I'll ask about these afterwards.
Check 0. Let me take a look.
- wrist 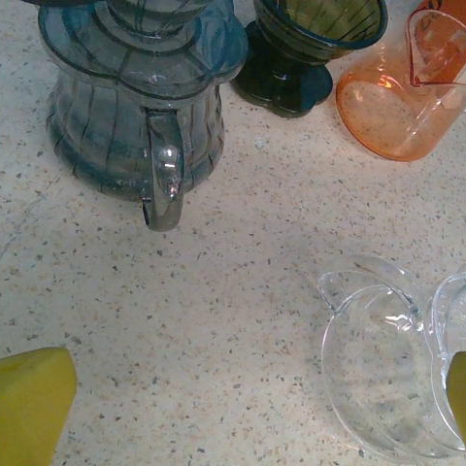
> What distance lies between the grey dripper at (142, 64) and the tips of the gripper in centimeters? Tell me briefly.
My estimate: 13.6 cm.
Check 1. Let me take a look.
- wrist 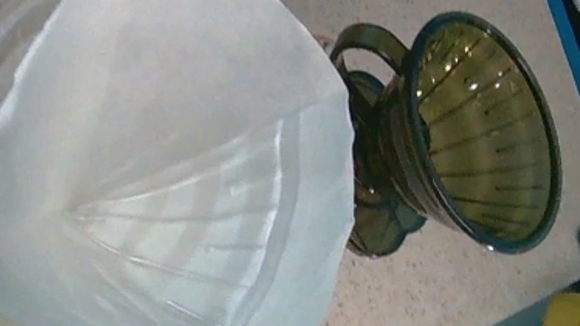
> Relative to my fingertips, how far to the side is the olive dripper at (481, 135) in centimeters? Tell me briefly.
It's 12.0 cm to the right.
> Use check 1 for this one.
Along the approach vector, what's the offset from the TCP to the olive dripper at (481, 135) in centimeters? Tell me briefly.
Looks like 19.7 cm.
